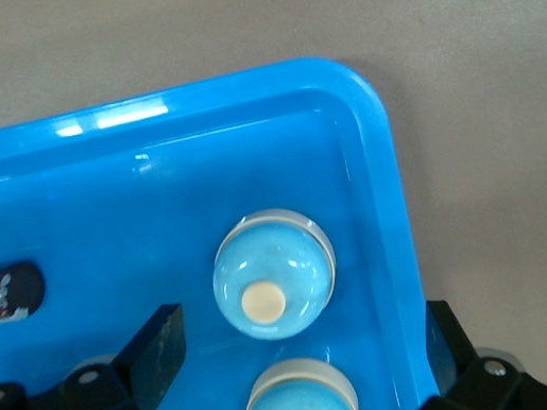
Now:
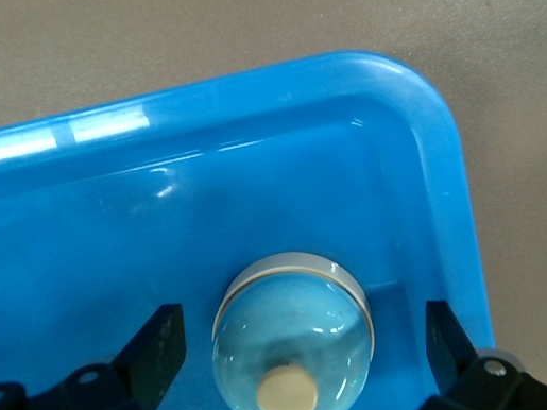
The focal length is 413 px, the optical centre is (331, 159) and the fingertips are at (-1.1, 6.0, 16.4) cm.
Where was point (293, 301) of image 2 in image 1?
[273, 240]
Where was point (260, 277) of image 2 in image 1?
[249, 225]
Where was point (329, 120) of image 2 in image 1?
[301, 109]
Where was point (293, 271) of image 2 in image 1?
[274, 220]
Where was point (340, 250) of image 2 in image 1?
[312, 208]
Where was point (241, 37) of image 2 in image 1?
[236, 47]
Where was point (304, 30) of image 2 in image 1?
[282, 41]
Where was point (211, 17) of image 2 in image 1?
[214, 32]
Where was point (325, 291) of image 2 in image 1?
[298, 236]
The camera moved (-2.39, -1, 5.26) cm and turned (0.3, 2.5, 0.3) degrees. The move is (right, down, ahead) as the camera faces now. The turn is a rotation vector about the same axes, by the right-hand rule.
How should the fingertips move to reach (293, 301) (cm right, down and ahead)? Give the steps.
Same point in image 1: (273, 240)
Lens distortion: small
With the camera's turn undone = (273, 240) rotated by (-0.3, -2.5, -0.3) degrees = (255, 243)
Shift in y = 243 - 301 = -58 px
Pixels from centre = 243 - 159 = 84 px
Depth = (focal length × move down - pixels from centre × move ahead) / shift = (413 × (-1) - 84 × 5.26) / (-58) = (-413 - 441.84) / (-58) = -854.84 / (-58) = 14.7 cm
Right of the camera = (x - centre x) × depth / focal length = (293 - 331) × 14.7 / 413 = -1.4 cm
Down from the camera = (y - centre y) × depth / focal length = (301 - 159) × 14.7 / 413 = 5.1 cm
Offset = (right, down, depth) - fingertips = (-1.4, 5.1, 14.7) - (-1.1, 6.0, 16.4) = (-0.3, -0.9, -1.7) cm
Would the fingertips close on that exact spot? maybe
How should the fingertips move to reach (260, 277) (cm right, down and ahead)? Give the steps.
Same point in image 1: (249, 225)
Lens distortion: small
With the camera's turn undone = (249, 225) rotated by (-0.3, -2.5, -0.3) degrees = (230, 228)
Shift in y = 228 - 277 = -49 px
Pixels from centre = 228 - 159 = 69 px
Depth = (focal length × move down - pixels from centre × move ahead) / shift = (413 × (-1) - 69 × 5.26) / (-49) = (-413 - 362.94) / (-49) = -775.94 / (-49) = 15.8 cm
Right of the camera = (x - centre x) × depth / focal length = (260 - 331) × 15.8 / 413 = -2.7 cm
Down from the camera = (y - centre y) × depth / focal length = (277 - 159) × 15.8 / 413 = 4.5 cm
Offset = (right, down, depth) - fingertips = (-2.7, 4.5, 15.8) - (-1.1, 6.0, 16.4) = (-1.6, -1.5, -0.6) cm
Would the fingertips close on that exact spot? maybe
